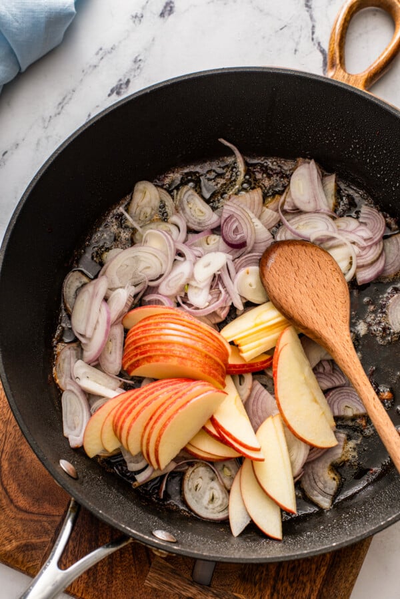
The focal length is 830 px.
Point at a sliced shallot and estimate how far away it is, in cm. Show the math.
Location: (323, 475)
Edges: (314, 502), (338, 432)
Apparent size = sqrt((338 - 314)^2 + (502 - 432)^2) = 74 px
Physical size ≈ 4.1 cm
Depth = focal length * physical size / apparent size = 830 * 4.1 / 74 = 46.0 cm
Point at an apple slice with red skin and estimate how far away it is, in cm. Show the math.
Location: (301, 394)
Edges: (281, 334), (319, 446)
Apparent size = sqrt((319 - 281)^2 + (446 - 334)^2) = 118 px
Physical size ≈ 6.4 cm
Depth = focal length * physical size / apparent size = 830 * 6.4 / 118 = 45.0 cm
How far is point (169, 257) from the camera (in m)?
0.477
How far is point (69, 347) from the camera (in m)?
0.478
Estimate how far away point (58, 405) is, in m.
0.474
